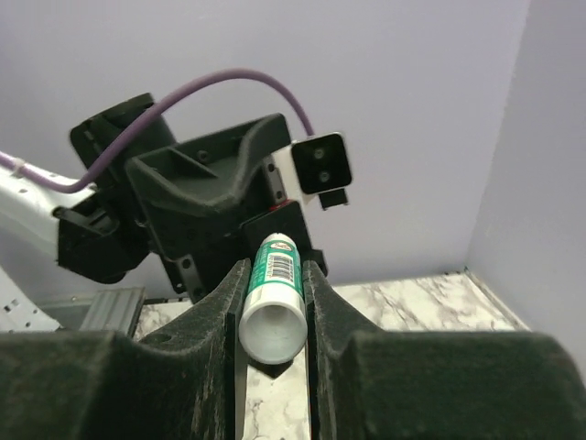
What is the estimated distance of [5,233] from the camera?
66.4 cm

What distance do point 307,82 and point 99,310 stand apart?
23.22 inches

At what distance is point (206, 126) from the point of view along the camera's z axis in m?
0.628

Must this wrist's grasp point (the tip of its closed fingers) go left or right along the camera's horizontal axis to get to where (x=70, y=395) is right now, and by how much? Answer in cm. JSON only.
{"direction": "left", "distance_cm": 1.6}

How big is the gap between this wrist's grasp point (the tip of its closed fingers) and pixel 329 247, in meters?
0.646

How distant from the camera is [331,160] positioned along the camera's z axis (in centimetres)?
26.9

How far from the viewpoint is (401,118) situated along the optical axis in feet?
2.223

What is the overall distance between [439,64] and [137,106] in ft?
1.887

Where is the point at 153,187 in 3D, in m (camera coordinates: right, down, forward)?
(-0.068, -0.017, 0.170)

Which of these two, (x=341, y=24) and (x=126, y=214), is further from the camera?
(x=341, y=24)

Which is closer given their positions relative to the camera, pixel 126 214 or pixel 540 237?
pixel 126 214

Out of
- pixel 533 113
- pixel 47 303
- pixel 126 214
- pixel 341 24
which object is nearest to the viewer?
pixel 126 214

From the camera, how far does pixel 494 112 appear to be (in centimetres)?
70.2

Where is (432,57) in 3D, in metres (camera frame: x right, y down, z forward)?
(0.243, -0.294, 0.633)

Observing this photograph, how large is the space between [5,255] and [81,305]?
168 mm

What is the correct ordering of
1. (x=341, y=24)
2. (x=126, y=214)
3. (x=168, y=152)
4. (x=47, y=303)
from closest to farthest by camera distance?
(x=168, y=152)
(x=126, y=214)
(x=341, y=24)
(x=47, y=303)

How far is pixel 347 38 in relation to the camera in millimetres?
597

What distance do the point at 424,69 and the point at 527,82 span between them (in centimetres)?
19.2

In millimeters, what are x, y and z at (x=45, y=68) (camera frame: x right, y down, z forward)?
(-389, -239, 550)

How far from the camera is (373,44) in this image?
607 millimetres

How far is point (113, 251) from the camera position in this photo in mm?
294

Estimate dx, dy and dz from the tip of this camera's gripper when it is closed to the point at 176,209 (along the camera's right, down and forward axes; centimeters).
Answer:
(-4.7, -2.5, 0.9)

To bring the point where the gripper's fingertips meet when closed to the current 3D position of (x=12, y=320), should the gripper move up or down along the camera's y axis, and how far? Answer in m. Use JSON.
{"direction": "down", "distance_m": 0.092}

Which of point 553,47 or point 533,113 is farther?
point 533,113

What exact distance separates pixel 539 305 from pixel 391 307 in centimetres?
27.0

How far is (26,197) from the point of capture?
0.299 metres

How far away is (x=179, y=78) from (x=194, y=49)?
52 millimetres
